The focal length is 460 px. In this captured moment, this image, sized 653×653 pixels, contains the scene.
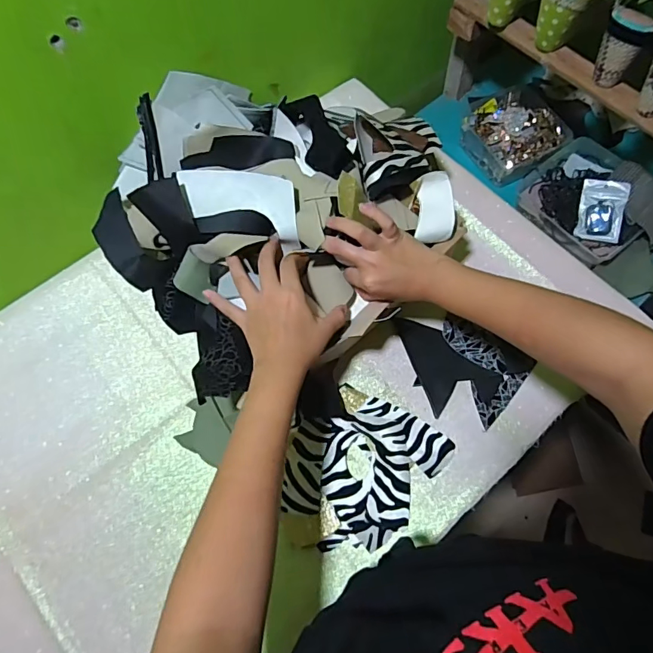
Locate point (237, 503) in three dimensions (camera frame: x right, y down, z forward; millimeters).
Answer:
(-65, 131, 357)

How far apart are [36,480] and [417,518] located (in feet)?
1.487

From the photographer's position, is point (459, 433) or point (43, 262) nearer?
point (459, 433)

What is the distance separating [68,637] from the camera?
52.2cm

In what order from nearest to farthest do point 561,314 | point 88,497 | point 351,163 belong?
point 561,314
point 351,163
point 88,497

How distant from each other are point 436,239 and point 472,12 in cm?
41.6

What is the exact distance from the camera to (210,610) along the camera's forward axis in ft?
1.011

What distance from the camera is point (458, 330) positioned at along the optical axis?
0.599m

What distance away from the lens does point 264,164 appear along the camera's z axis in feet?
1.685

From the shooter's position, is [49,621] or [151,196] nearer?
[151,196]

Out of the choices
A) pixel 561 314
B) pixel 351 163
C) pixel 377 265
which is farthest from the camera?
pixel 351 163

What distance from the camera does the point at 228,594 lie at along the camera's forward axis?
31.8 cm

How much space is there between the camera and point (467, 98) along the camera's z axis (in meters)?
0.902

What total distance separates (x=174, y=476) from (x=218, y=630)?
29.6 cm

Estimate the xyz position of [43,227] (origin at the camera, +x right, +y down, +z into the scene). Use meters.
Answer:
(-0.361, -0.130, 0.621)

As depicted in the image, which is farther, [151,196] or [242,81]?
[242,81]

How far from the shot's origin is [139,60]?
542 millimetres

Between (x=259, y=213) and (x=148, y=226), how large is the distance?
116 millimetres

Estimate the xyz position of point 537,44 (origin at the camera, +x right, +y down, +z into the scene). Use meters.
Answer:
(0.300, -0.401, 0.608)

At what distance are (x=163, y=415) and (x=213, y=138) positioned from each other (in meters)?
0.340

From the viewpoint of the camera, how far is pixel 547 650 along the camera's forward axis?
0.937 feet

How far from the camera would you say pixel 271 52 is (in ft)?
2.064

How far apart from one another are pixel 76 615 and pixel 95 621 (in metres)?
0.023
